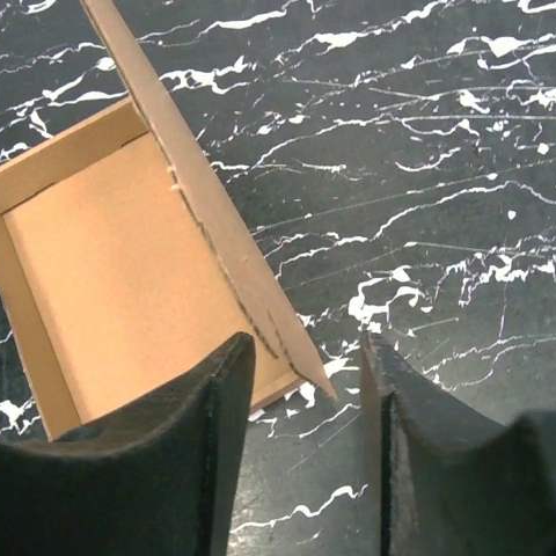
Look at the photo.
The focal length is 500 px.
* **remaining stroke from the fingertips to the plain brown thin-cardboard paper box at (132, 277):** 5 in
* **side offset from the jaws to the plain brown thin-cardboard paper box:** 4 in to the left
